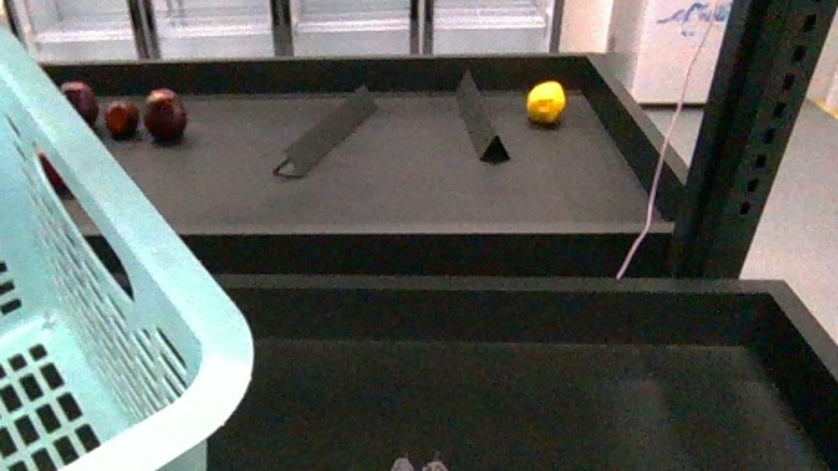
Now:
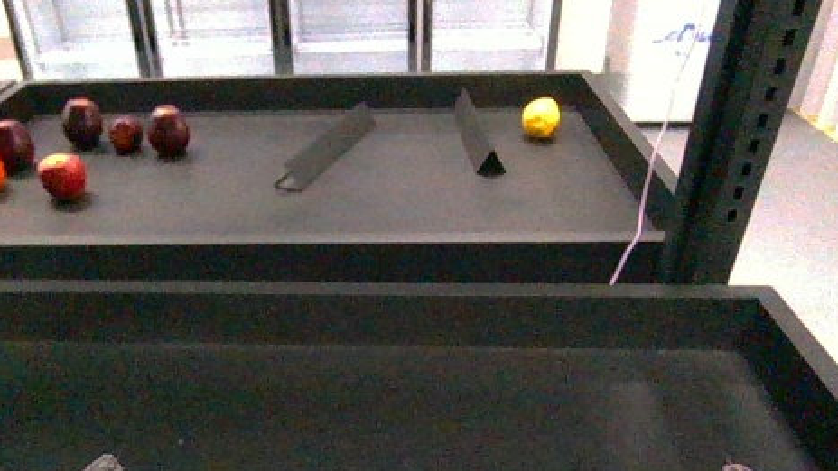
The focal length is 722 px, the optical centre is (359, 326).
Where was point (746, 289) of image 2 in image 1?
[758, 284]
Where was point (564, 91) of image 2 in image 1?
[569, 74]
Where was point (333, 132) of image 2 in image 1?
[333, 116]
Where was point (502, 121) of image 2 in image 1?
[507, 105]
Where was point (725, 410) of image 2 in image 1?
[735, 409]
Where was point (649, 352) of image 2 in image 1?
[657, 348]
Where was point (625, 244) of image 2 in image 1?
[634, 236]
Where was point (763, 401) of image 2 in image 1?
[774, 400]
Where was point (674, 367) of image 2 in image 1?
[683, 363]
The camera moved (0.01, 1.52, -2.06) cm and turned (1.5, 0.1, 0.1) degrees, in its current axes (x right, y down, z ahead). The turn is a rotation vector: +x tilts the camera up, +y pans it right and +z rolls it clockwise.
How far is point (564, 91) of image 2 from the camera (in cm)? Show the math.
Match in image 1: (569, 74)
Lens distortion: small
With the camera's turn undone = (569, 74) rotated by (-1.5, -0.1, -0.1) degrees = (565, 95)
Shift in y = 95 − 91 = 4 px, too small to triangulate
Estimated depth ≈ 148.7 cm
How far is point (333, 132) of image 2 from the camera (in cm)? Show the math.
Match in image 1: (333, 116)
Lens distortion: small
With the camera's turn undone = (333, 116) rotated by (-1.5, -0.1, -0.1) degrees = (332, 136)
Shift in y = 136 − 132 = 4 px, too small to triangulate
Estimated depth ≈ 132.7 cm
